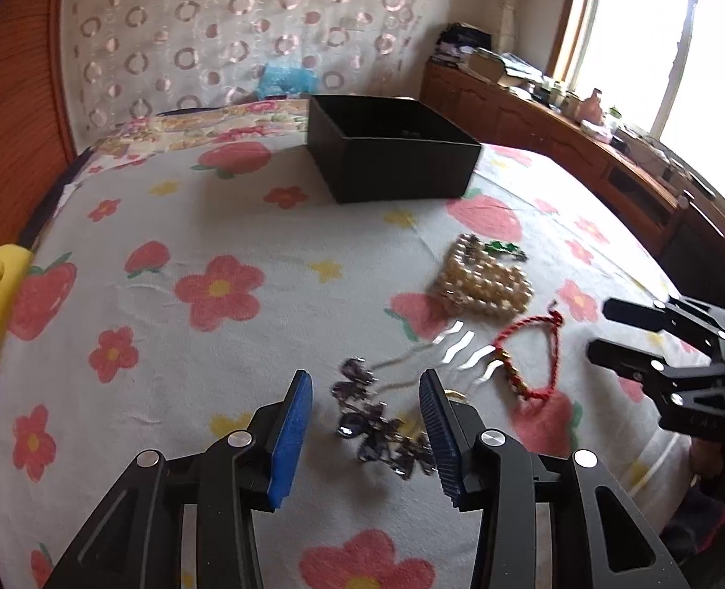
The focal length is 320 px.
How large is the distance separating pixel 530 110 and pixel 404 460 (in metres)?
1.725

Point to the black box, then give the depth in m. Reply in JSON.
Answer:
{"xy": [394, 154], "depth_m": 0.225}

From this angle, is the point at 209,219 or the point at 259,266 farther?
the point at 209,219

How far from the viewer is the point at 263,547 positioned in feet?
0.308

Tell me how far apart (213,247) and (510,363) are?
202 mm

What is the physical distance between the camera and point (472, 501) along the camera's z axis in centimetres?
6.3

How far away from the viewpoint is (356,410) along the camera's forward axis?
0.137m

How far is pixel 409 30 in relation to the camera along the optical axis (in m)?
1.597

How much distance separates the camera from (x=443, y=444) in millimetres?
82

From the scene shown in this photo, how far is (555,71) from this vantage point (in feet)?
4.404

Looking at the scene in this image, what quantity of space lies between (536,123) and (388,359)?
1644 mm

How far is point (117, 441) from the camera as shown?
0.107 m

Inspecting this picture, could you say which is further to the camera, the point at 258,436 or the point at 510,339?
the point at 510,339

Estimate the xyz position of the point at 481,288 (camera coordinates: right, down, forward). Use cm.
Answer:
(7.5, -0.4, 19.2)

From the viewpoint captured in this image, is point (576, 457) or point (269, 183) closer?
point (576, 457)

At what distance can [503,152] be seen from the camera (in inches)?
16.07

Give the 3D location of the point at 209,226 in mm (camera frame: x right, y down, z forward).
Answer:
(-113, -50, 213)
